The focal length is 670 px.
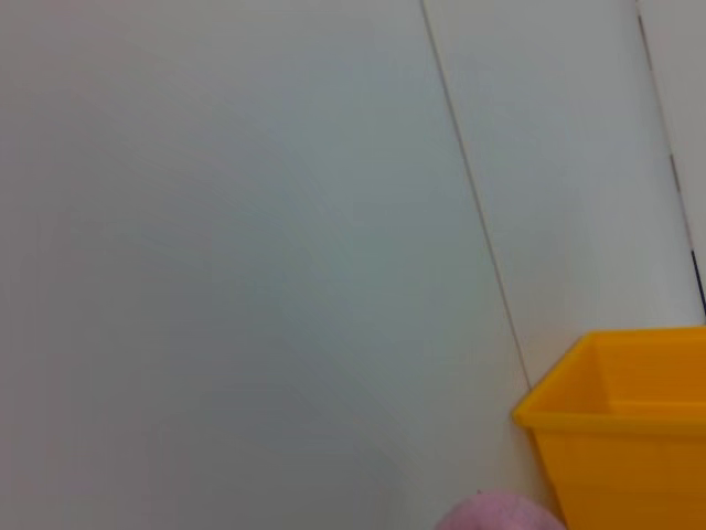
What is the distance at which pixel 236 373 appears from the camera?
0.32m

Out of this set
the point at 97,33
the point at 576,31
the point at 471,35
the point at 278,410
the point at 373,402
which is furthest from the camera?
the point at 576,31

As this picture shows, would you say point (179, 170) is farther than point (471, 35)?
No

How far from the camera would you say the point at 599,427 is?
17.08 inches

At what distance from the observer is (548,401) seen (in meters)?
0.49

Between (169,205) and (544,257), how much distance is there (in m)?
0.34

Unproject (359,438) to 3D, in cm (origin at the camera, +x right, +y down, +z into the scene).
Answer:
(0.8, 9.4, 37.0)

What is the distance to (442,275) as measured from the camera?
0.44 meters

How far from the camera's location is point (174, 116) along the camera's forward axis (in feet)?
1.00

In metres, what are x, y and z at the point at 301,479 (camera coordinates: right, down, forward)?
(-0.022, 0.106, 0.338)

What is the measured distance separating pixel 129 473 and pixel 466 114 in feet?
1.08

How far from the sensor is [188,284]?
0.989ft

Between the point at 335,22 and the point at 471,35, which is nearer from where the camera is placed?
the point at 335,22

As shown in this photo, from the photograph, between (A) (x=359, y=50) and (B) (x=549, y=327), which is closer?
(A) (x=359, y=50)

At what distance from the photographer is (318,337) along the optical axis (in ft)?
1.16

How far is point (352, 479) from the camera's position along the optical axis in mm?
362

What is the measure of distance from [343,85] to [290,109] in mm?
47

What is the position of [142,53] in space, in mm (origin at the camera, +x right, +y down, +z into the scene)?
(-89, -94, 297)

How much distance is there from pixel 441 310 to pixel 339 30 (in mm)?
184

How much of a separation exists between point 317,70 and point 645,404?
1.247ft

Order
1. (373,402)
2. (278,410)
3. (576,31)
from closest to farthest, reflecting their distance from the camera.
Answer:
1. (278,410)
2. (373,402)
3. (576,31)

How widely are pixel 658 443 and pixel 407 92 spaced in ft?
0.88

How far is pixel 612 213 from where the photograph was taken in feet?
2.11
